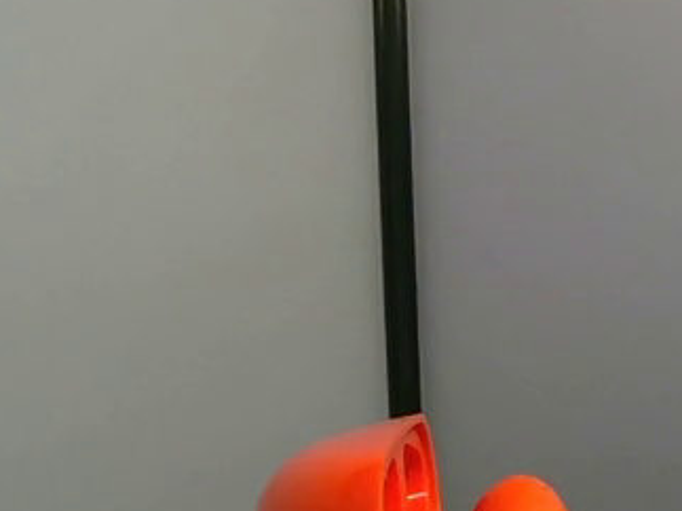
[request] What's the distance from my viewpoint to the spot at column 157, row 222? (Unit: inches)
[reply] It's about 34.0 inches away.
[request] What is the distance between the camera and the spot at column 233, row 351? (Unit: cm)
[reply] Around 93.5 centimetres.
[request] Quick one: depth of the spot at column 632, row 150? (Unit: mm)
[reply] That's 886 millimetres.
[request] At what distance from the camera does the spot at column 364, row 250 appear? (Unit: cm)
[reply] Close to 107.3 centimetres.
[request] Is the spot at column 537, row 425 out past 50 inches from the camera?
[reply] No.
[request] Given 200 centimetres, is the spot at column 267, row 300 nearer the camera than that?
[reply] Yes.
